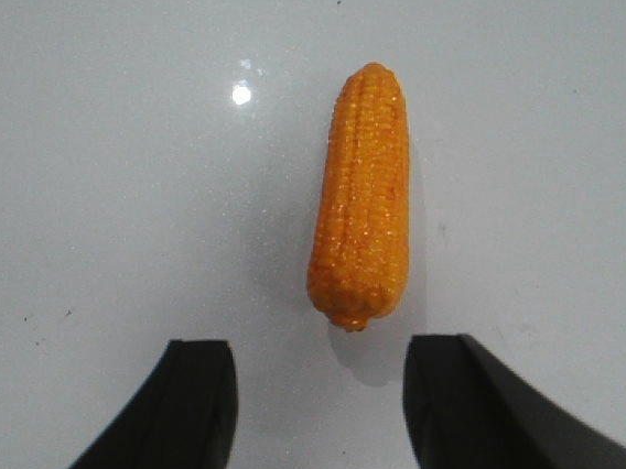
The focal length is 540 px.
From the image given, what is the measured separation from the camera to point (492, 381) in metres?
0.092

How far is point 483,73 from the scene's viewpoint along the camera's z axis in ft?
1.008

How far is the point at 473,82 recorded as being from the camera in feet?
1.005

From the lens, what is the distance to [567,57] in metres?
0.306

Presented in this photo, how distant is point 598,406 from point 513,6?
22.2cm

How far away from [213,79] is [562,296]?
22.4 cm

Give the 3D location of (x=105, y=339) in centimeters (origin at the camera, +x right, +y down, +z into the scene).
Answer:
(-10.7, 5.4, 28.0)

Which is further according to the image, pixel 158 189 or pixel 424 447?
pixel 158 189

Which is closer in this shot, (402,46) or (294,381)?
(294,381)

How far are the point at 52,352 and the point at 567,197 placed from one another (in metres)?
0.277

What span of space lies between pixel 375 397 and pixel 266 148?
14.5 cm

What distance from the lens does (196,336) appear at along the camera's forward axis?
27.8cm

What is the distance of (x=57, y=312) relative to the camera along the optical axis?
0.937 ft

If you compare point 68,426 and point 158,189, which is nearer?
point 68,426

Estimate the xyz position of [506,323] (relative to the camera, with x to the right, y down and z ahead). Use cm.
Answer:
(9.5, 4.4, 27.0)

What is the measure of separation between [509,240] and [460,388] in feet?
0.660

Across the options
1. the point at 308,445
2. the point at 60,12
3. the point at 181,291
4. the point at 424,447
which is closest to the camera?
the point at 424,447

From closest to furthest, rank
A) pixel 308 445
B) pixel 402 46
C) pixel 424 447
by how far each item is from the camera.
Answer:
pixel 424 447
pixel 308 445
pixel 402 46

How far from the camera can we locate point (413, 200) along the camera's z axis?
0.950ft

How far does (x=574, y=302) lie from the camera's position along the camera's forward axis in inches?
10.63

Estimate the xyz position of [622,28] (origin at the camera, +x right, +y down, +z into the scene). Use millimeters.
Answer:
(174, -116, 309)

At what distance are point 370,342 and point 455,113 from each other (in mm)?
134

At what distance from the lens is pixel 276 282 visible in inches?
11.14
